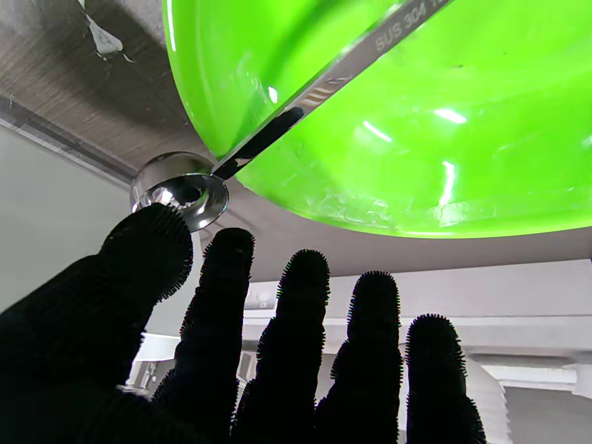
**As seen in the photo, which lies farther from the camera: point 559,358 or point 219,111?**
Point 559,358

**As seen in the photo, which lies farther from the camera: point 391,129 or point 486,59?**
Point 391,129

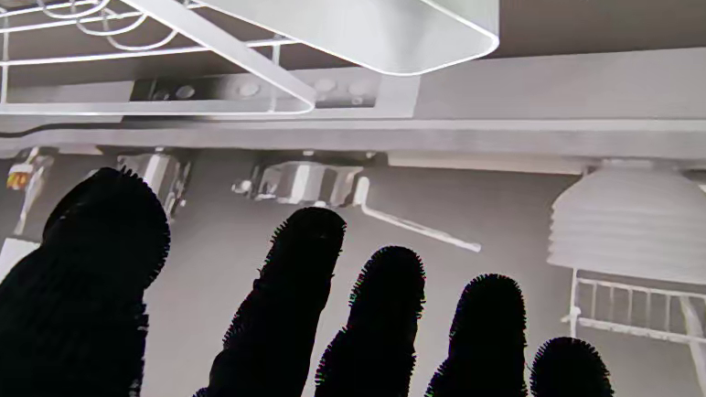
**As seen in the photo, which lies farther from the camera: point 550,3 or point 604,133?**
Point 604,133

**As seen in the photo, which lies farther from the camera: point 551,149 or point 283,203?**
Point 283,203

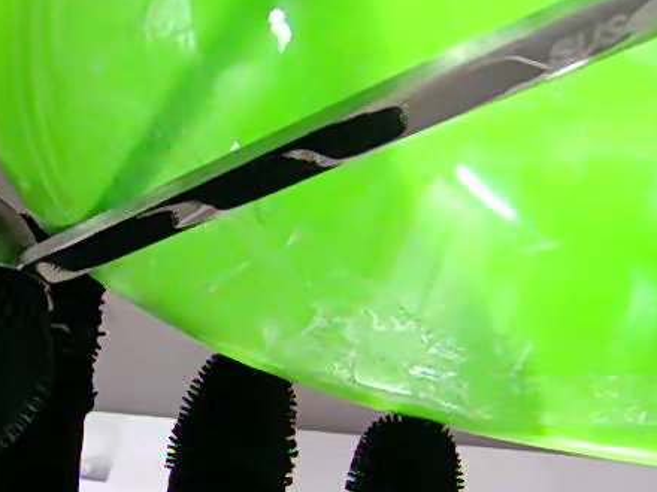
**As seen in the photo, which lies farther from the camera: point 512,319 or point 224,285?**
Point 512,319

**As seen in the photo, which lies farther from the camera: point 571,473 or point 318,363?**
Point 571,473

